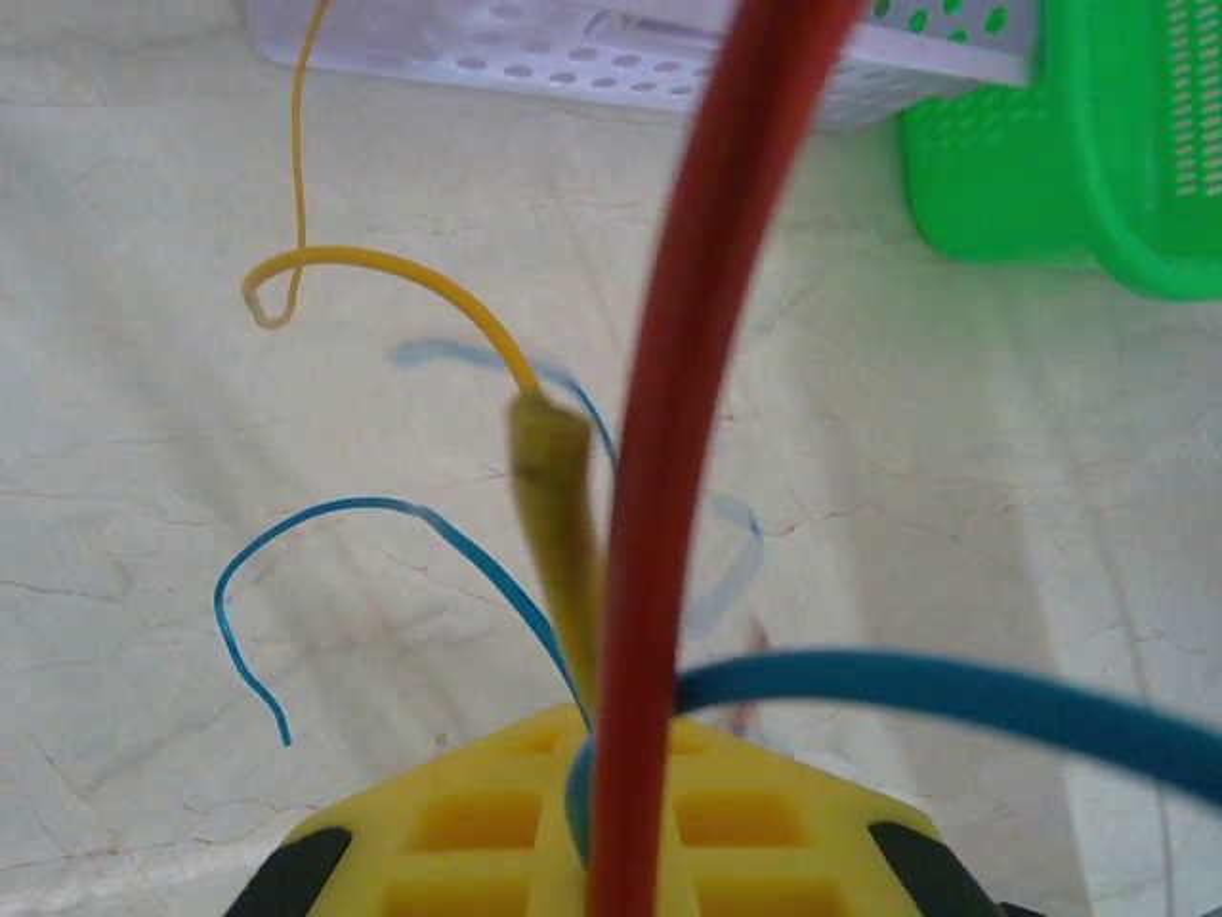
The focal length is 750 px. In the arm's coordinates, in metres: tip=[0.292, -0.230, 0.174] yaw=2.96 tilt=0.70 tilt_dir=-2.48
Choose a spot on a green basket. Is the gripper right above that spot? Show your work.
Green basket: pixel (1093, 163)
Spot straight below the gripper: (353, 601)
Gap right in the image ≈ 0.206 m
Gap up in the image ≈ 0.135 m
Image right, in the arm's axes = (cos(yaw), sin(yaw)) = (cos(2.96), sin(2.96)) = (-0.984, 0.181)
Image up, in the arm's axes = (-sin(yaw), cos(yaw)) = (-0.181, -0.984)
Move = gap right · image right + gap up · image up = 0.206 · (-0.984, 0.181) + 0.135 · (-0.181, -0.984) = (-0.227, -0.096) m
Target = tip + move = (0.292, -0.230) + (-0.227, -0.096) = (0.065, -0.326) m
Length of the move = √((-0.227)² + (-0.096)²) = 0.246 m
Lined up (within 0.02 m)? 0.246 ≥ 0.02, so no
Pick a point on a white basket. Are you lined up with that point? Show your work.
White basket: pixel (621, 52)
Spot straight below the gripper: (353, 601)
Gap right in the image ≈ 0.064 m
Gap up in the image ≈ 0.160 m
Image right, in the arm's axes = (cos(yaw), sin(yaw)) = (cos(2.96), sin(2.96)) = (-0.984, 0.181)
Image up, in the arm's axes = (-sin(yaw), cos(yaw)) = (-0.181, -0.984)
Move = gap right · image right + gap up · image up = 0.064 · (-0.984, 0.181) + 0.160 · (-0.181, -0.984) = (-0.092, -0.146) m
Target = tip + move = (0.292, -0.230) + (-0.092, -0.146) = (0.200, -0.376) m
Length of the move = √((-0.092)² + (-0.146)²) = 0.173 m
Lined up (within 0.02 m)? 0.173 ≥ 0.02, so no
